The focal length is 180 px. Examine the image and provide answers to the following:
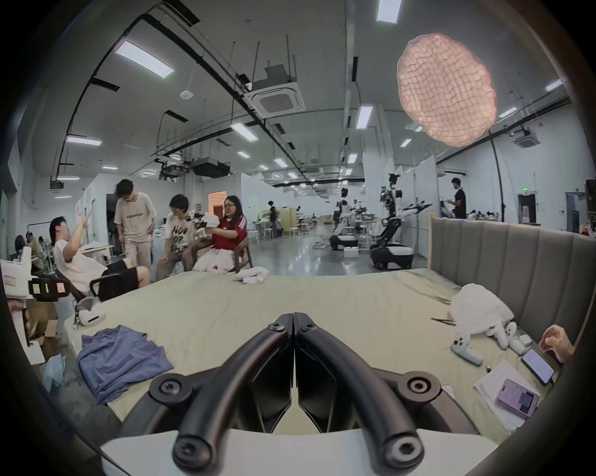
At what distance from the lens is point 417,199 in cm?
285.4

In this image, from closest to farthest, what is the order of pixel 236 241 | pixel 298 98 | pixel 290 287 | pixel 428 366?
pixel 428 366 → pixel 290 287 → pixel 236 241 → pixel 298 98

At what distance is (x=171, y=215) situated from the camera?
1.80 metres

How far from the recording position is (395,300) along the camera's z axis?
0.69 m

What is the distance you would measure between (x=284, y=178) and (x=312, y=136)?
2.40 metres

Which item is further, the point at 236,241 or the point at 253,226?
the point at 253,226

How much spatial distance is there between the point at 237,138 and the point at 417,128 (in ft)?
25.31

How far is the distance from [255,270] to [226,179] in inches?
285.99

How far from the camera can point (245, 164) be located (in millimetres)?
7706

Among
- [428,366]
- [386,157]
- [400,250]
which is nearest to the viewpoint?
[428,366]

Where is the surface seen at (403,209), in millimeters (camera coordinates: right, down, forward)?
(1618, -442, 2402)

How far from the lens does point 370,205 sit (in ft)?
18.34

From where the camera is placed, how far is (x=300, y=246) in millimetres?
5232

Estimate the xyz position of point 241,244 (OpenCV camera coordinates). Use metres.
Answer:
(-0.573, 0.064, 1.705)

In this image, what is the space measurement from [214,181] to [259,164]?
2301 millimetres

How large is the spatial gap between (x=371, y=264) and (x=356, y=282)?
2140 millimetres

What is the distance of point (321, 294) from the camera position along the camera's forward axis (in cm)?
83.5

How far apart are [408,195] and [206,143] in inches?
316.22

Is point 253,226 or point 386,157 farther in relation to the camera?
point 253,226

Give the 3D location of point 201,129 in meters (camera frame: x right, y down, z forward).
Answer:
(-3.971, -4.518, 5.660)

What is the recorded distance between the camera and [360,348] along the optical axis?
436 millimetres

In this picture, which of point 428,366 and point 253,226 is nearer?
point 428,366

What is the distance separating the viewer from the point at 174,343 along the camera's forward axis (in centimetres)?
43.1
